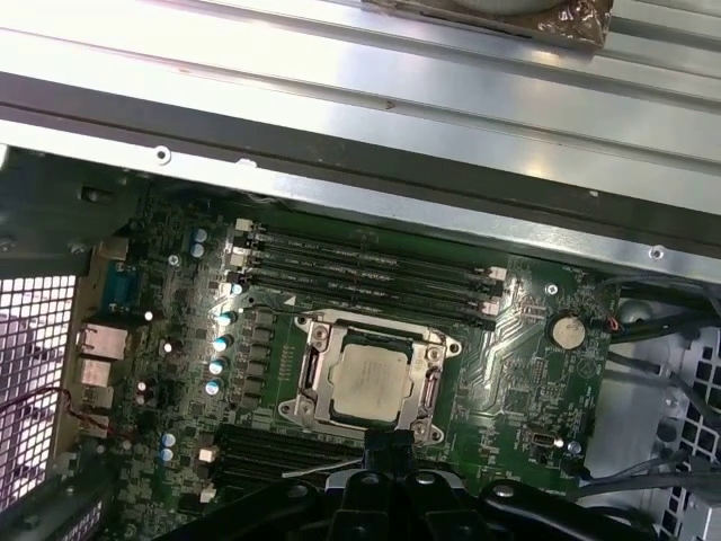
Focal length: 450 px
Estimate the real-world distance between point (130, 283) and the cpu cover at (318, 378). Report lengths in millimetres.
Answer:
125mm
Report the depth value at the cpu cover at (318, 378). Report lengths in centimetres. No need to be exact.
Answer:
27cm
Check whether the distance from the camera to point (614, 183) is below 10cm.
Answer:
no
